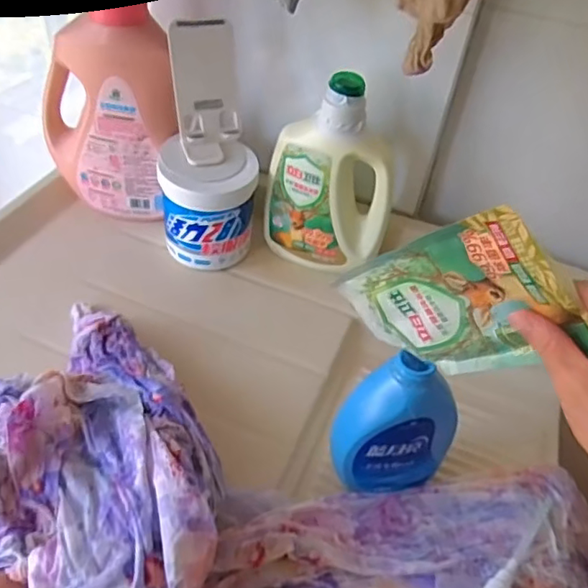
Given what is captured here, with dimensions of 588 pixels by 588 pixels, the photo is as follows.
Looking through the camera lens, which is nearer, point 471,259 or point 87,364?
point 471,259

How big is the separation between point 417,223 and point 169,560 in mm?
500

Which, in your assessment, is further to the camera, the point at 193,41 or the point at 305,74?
the point at 305,74

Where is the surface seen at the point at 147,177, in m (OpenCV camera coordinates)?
(-0.181, -0.143, 0.697)

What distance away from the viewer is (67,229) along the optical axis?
0.73 metres

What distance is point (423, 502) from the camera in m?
0.51

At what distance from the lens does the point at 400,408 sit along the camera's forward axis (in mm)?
436

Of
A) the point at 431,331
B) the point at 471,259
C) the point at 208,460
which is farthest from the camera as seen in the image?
the point at 208,460

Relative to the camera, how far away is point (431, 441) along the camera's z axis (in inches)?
18.55

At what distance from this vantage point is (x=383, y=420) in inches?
17.63

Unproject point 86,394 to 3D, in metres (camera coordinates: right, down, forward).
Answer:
(-0.176, 0.085, 0.479)

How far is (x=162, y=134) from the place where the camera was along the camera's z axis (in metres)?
0.66

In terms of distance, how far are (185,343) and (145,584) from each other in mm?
307

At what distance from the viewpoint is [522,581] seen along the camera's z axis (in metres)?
0.46

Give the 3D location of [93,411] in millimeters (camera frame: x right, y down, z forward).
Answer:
(-164, 96, 463)

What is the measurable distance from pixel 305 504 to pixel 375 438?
8.9 cm

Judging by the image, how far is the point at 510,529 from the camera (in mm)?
492

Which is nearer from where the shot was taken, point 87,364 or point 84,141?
point 87,364

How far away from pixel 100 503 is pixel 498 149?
617 millimetres

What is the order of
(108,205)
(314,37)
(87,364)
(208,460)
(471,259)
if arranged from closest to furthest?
1. (471,259)
2. (208,460)
3. (87,364)
4. (314,37)
5. (108,205)

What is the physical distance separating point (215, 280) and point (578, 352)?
462 mm

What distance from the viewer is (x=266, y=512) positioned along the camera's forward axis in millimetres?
470

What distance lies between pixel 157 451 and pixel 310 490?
0.557ft
